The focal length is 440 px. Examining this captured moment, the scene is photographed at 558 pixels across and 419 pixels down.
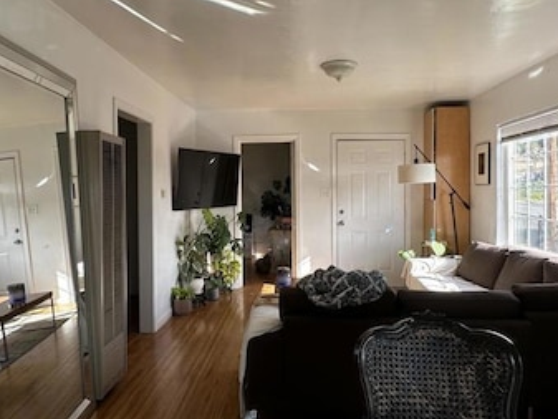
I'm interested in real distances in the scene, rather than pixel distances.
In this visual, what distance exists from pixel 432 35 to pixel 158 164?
2.78 m

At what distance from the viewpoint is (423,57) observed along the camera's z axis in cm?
368

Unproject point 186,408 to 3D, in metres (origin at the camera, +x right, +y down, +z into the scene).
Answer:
(-0.58, 1.22, 2.76)

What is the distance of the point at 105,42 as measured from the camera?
3126 mm

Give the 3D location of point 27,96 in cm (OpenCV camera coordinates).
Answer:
(-124, -56, 215)

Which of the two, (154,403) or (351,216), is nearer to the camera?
(154,403)

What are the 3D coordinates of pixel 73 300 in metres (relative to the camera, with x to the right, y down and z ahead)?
(-1.17, 0.51, 2.52)

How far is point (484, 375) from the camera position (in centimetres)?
150

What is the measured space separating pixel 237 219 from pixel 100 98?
340 centimetres

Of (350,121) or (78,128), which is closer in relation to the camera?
(78,128)

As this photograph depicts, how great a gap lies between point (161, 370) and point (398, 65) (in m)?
3.21

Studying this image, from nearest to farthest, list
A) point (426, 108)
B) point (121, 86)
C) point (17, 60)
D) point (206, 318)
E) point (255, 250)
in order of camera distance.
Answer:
point (17, 60), point (121, 86), point (206, 318), point (426, 108), point (255, 250)

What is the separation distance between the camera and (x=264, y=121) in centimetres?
602

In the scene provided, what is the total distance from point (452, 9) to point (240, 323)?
3.34 m

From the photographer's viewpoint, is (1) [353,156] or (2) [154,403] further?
(1) [353,156]

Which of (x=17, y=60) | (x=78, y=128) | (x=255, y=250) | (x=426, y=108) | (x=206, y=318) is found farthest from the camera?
(x=255, y=250)

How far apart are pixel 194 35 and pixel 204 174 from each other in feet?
7.76

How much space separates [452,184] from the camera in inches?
221

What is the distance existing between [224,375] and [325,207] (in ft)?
10.8

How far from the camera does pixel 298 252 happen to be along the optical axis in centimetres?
610

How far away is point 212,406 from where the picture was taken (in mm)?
2776

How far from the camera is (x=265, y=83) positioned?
4478 millimetres

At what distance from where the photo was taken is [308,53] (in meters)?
3.51
